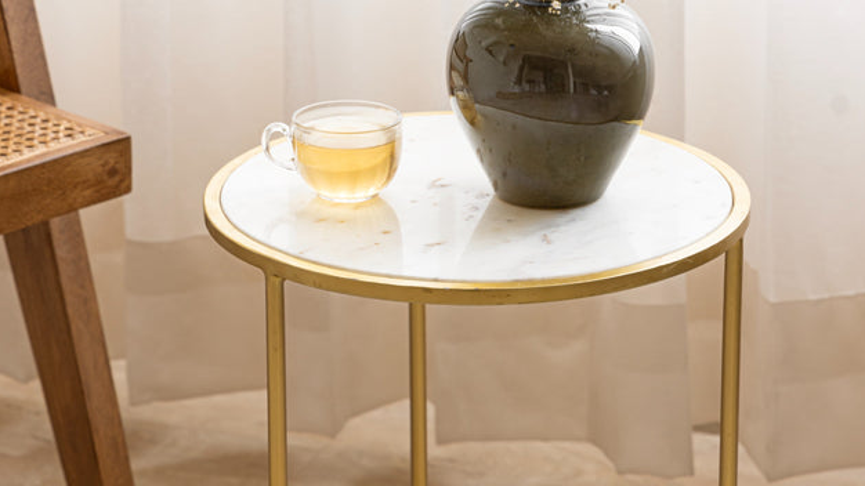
Q1. Need the farther of the dark olive glass vase and pixel x=778, y=205 from the camera.
A1. pixel x=778, y=205

Q2. Give an estimate of the distance between the gold table rim near x=477, y=290 and the clear glass teacup near x=340, y=148. Answer in m. No need to be exact. Number only.
A2. 0.2

Q3. Give the depth of the white marble tabletop relative to the camera. Answer in m. No need to be exact. Number only.
A3. 1.6

